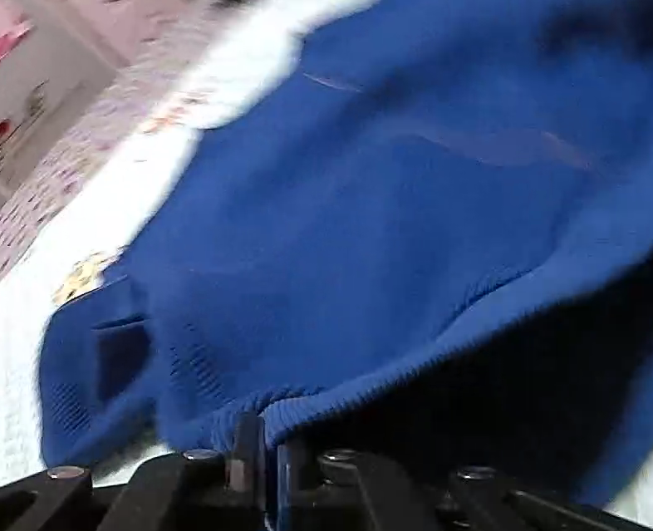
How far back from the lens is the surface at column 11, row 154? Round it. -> Its depth is about 227 centimeters.
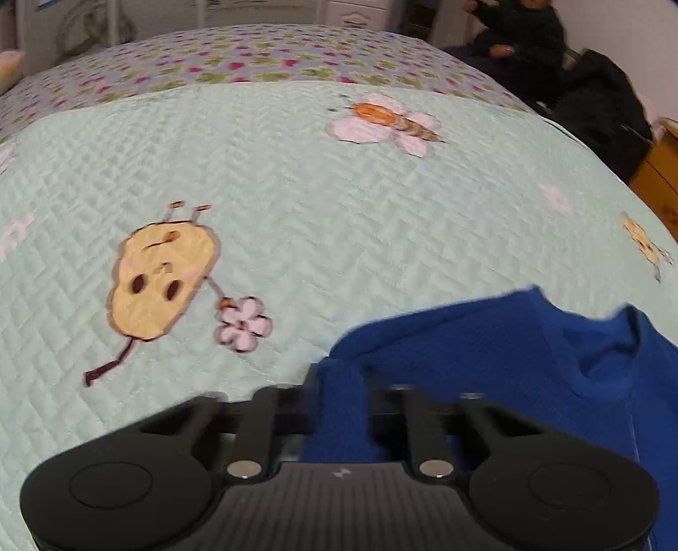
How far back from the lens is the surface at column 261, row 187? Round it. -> Its depth is about 24 centimeters.
